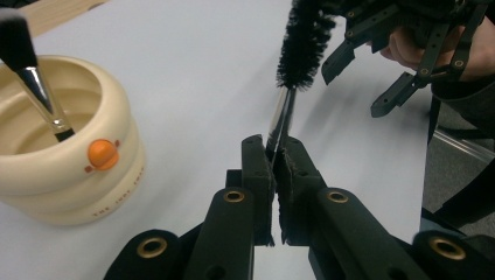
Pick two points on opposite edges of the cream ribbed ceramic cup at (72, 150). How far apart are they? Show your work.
Physical size ≈ 12.4 cm
Edges: (72, 57), (72, 223)
Size in the image = 223 - 57 = 166 px
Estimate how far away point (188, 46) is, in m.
0.359
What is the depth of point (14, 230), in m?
0.200
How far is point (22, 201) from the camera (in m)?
0.157
